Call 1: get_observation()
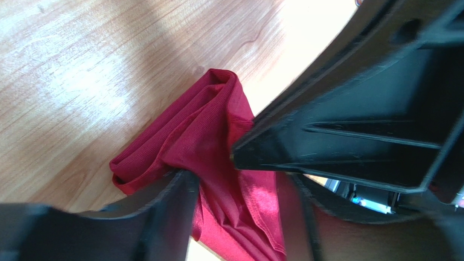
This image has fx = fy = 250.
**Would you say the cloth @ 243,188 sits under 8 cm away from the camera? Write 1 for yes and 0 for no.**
0

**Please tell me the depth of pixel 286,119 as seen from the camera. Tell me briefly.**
It's 9.6 cm away.

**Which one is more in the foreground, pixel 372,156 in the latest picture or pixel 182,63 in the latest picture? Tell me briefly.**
Looks like pixel 372,156 in the latest picture.

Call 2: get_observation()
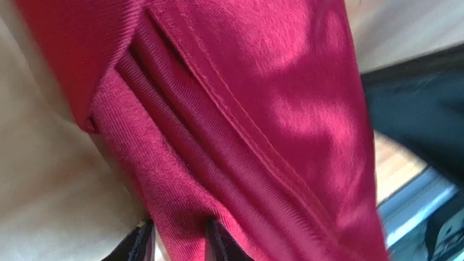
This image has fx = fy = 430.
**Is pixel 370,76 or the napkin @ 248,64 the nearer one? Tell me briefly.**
I'd say the napkin @ 248,64.

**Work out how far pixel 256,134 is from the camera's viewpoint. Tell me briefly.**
The depth is 14.3 cm.

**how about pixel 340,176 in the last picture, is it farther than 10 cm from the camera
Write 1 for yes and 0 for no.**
1

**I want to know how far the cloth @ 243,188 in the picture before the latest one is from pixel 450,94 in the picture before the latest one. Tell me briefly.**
Looks like 9.6 cm.

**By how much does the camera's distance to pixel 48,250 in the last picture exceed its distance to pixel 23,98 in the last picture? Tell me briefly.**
2.4 cm more distance.

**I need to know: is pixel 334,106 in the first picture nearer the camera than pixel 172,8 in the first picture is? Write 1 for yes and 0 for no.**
1

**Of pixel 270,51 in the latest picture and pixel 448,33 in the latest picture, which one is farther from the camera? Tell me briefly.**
My answer is pixel 448,33 in the latest picture.

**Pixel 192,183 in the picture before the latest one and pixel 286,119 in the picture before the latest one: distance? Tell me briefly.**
Estimated: 5.7 cm.

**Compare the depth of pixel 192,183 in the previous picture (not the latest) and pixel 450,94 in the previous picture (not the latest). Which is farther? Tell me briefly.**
I think pixel 192,183 in the previous picture (not the latest).

